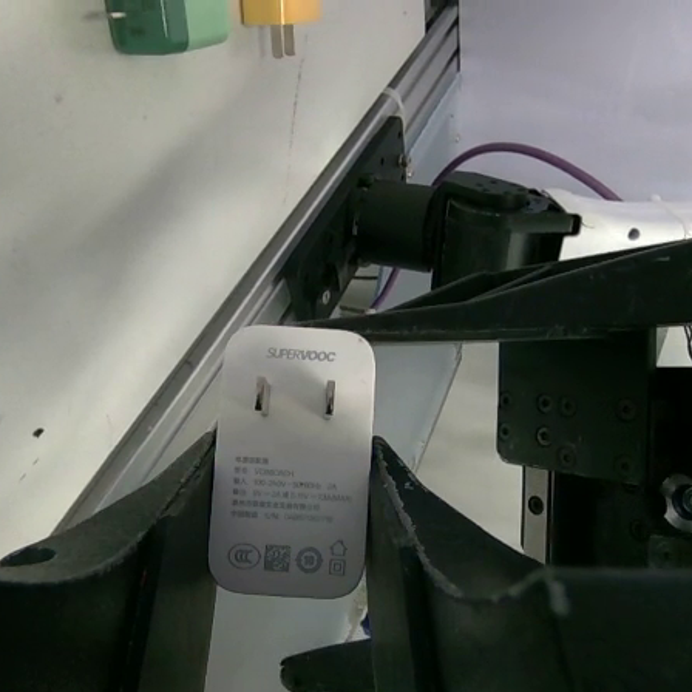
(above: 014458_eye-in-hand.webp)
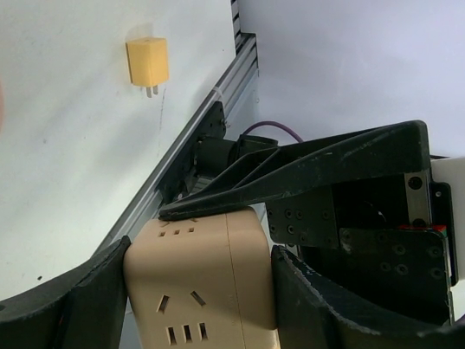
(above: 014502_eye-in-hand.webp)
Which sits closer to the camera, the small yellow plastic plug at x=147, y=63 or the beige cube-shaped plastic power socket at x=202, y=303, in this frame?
The beige cube-shaped plastic power socket, it seems.
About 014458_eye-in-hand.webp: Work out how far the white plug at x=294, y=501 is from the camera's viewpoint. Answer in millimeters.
About 121mm from the camera.
